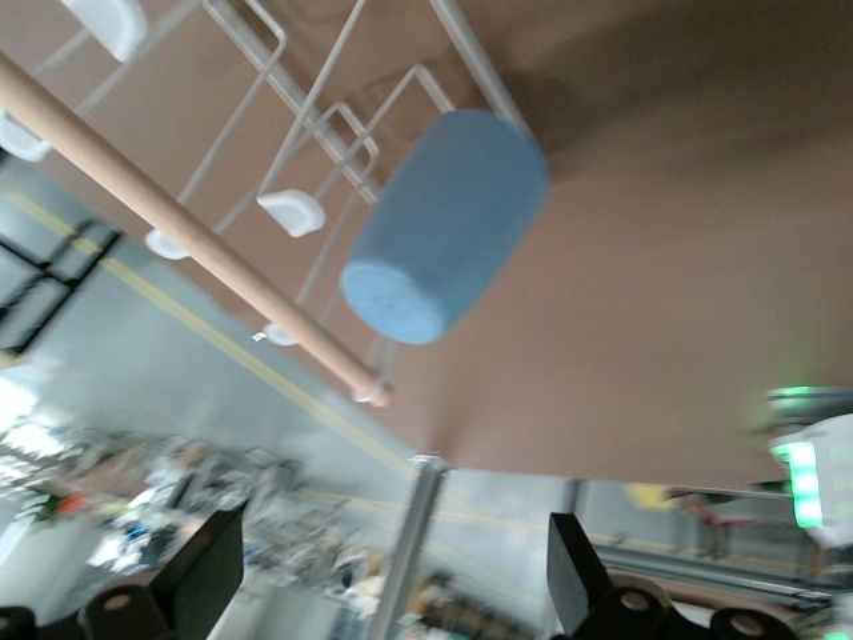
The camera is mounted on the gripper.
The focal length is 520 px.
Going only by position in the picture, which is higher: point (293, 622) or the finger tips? The finger tips
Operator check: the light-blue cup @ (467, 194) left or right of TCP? Right
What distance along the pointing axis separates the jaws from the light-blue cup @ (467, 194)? 7.0 centimeters
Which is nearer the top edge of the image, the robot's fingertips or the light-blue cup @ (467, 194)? The light-blue cup @ (467, 194)
